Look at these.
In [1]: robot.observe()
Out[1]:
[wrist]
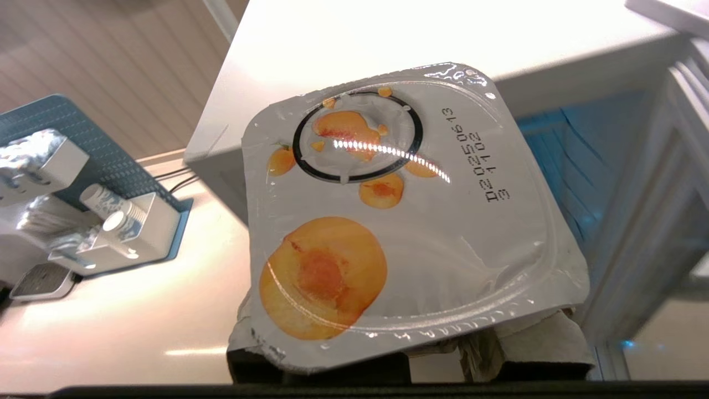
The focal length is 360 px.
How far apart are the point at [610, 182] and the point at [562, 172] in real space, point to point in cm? ~10.2 centimeters
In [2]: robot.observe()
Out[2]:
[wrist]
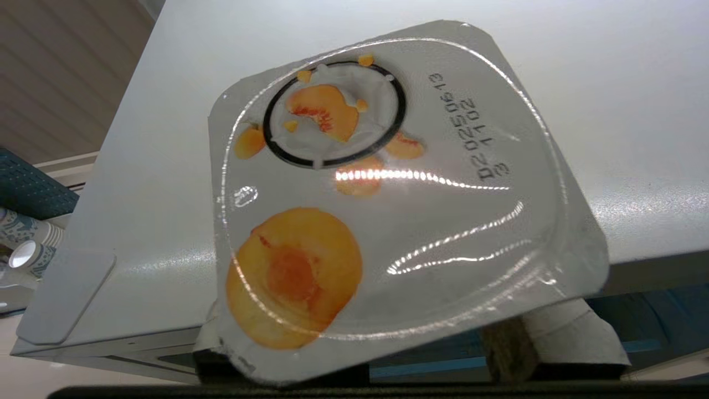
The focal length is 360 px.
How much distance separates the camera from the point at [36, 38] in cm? ~68.9 centimeters
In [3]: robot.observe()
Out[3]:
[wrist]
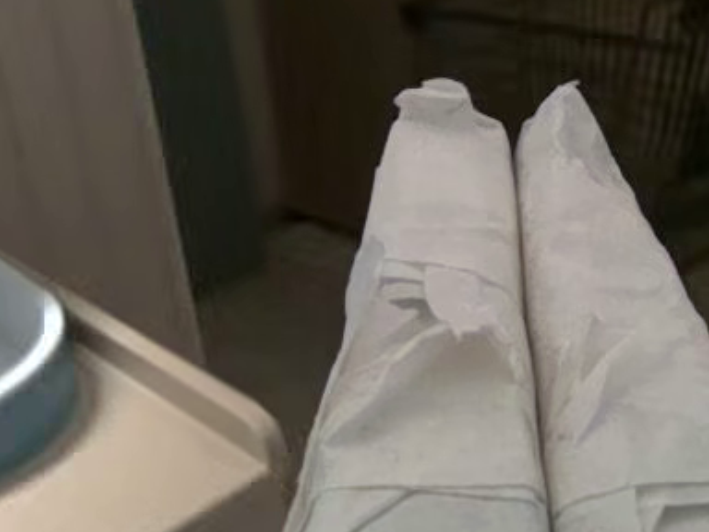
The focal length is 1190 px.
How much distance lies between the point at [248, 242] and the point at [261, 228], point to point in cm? ~5.3 centimeters
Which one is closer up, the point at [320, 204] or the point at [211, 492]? the point at [211, 492]
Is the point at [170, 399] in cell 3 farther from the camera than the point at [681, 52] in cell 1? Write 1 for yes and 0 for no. 1
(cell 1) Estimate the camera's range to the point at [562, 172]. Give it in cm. ~41.3 centimeters
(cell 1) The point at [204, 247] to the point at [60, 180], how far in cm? ~32.4 centimeters
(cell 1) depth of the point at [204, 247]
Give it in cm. ~89.7 centimeters
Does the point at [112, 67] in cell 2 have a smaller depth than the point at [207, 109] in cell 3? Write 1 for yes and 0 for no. 1
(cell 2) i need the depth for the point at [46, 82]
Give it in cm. ~78.0 centimeters
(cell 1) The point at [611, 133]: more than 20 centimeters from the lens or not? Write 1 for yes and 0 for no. 1
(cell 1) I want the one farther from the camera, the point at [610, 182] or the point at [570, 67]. the point at [610, 182]
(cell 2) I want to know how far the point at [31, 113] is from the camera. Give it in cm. ~86.1 centimeters
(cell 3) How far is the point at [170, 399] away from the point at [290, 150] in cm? ~219.7 centimeters
